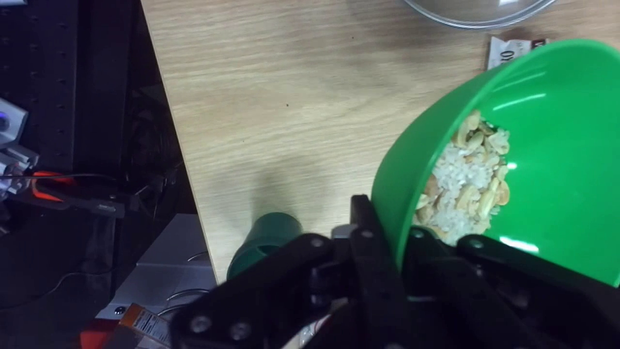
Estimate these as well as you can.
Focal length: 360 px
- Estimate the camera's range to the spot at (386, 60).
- 329 mm
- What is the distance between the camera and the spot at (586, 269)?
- 191 mm
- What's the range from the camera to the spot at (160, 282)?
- 790 mm
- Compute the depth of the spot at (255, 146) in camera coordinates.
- 352 mm
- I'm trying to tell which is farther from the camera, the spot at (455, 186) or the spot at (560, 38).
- the spot at (560, 38)
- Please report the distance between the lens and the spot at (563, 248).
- 198 mm
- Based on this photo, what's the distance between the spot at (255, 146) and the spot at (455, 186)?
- 214 mm
